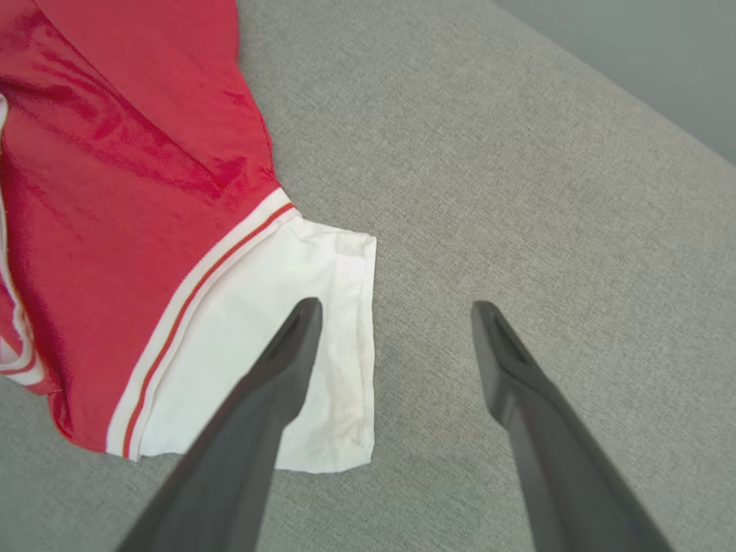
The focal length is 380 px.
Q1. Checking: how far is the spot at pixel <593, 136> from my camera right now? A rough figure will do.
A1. around 26 cm

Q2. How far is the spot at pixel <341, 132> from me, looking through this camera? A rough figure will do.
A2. around 24 cm

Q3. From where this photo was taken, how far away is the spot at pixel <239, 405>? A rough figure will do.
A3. around 7 cm

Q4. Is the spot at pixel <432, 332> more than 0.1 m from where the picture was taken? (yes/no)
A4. yes

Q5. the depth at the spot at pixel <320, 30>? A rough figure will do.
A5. around 26 cm

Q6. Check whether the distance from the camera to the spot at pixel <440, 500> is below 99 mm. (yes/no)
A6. no

